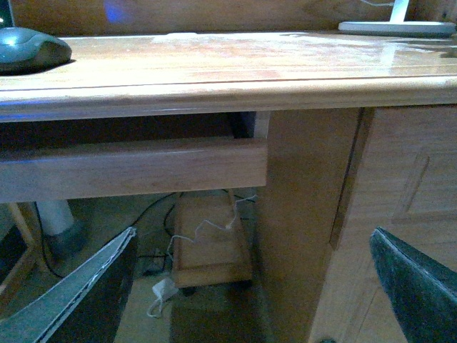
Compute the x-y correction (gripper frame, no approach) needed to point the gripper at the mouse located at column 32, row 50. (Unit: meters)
Left by 0.198 meters and up by 0.038 meters.
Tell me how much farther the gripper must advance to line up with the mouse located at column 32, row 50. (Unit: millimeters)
219 millimeters.
